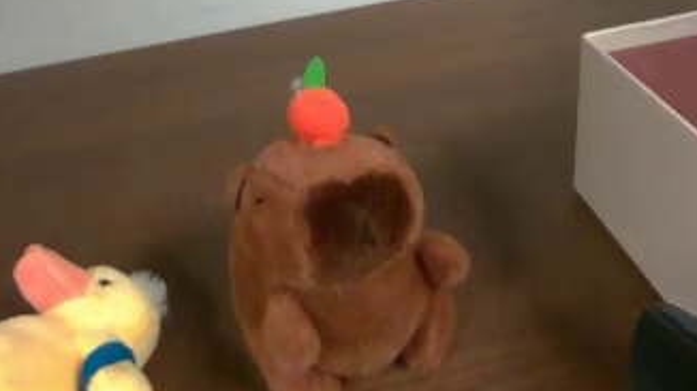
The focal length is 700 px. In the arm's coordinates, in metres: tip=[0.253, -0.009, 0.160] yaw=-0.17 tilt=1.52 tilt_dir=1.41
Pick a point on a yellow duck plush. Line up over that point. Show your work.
Yellow duck plush: at (69, 353)
Going straight down, the gripper lands: below the image
Error right in the image ~ -0.109 m
Error up in the image ~ 0.117 m
Image right, in the arm's axes = (cos(yaw), sin(yaw)) = (cos(-0.17), sin(-0.17)) = (0.986, -0.169)
Image up, in the arm's axes = (-sin(yaw), cos(yaw)) = (0.169, 0.986)
Move = error right * image right + error up * image up = -0.109 * (0.986, -0.169) + 0.117 * (0.169, 0.986) = (-0.088, 0.134) m
New position = tip + move = (0.253, -0.009) + (-0.088, 0.134) = (0.165, 0.125) m
Length of the move = sqrt((-0.088)**2 + 0.134**2) = 0.160 m
Lined up to begin with (within 0.02 m)? 0.160 >= 0.02, so no
